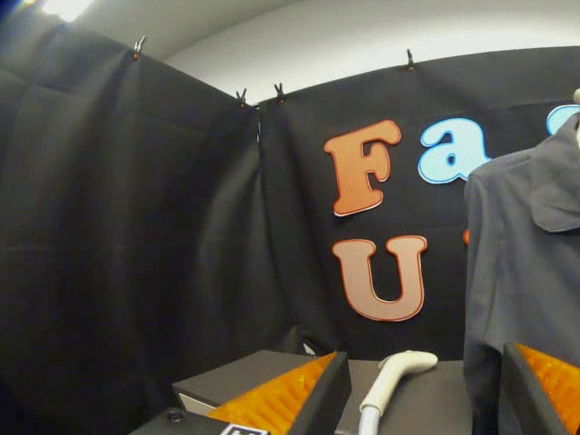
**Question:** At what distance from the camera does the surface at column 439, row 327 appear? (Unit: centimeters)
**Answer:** Approx. 89.0 cm.

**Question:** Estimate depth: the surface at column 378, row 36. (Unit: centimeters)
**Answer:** Approx. 135.6 cm.

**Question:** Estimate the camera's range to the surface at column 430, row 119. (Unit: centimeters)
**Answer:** Approx. 95.8 cm.

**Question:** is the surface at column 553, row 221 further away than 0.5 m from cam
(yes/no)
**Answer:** No.

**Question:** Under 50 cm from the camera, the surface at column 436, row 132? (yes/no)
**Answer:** No.

